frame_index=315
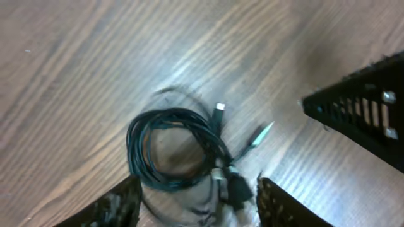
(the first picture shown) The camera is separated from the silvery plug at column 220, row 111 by 24.8 cm.
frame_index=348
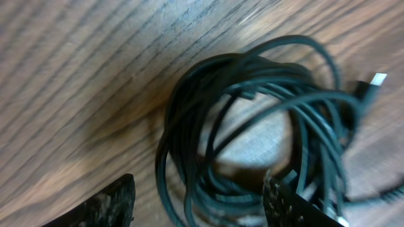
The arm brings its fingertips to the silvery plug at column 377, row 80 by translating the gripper 10.6 cm right, 3.6 cm up and 4.9 cm forward.
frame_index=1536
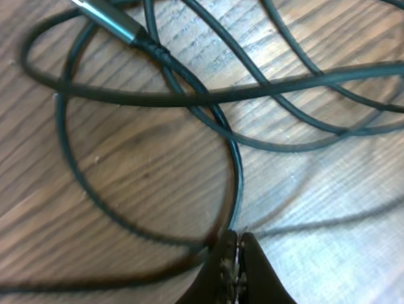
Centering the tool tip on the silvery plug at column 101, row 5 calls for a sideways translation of 6.2 cm left.
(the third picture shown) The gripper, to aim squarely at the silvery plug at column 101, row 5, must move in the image up.
